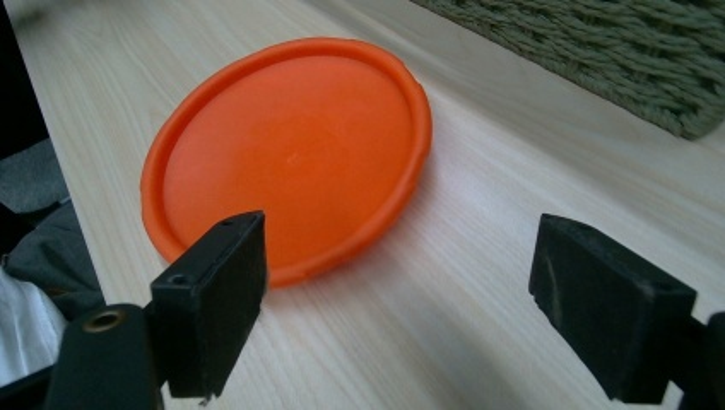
> Please identify which of the surface at (x=294, y=190) and the surface at (x=101, y=219) is nearest the camera.
surface at (x=294, y=190)
> quick check: the surface at (x=655, y=205) or the surface at (x=158, y=296) closer to cam?
surface at (x=158, y=296)
> So how far away from us is the surface at (x=578, y=158) in this picture? Measure in inches. Number only.
6.5
> What's the distance to the surface at (x=209, y=383) from the camera position? Measure in inches. Number only.
2.6
> I'd like the distance from the camera to the surface at (x=672, y=181). Measure in inches. Number only.
6.0
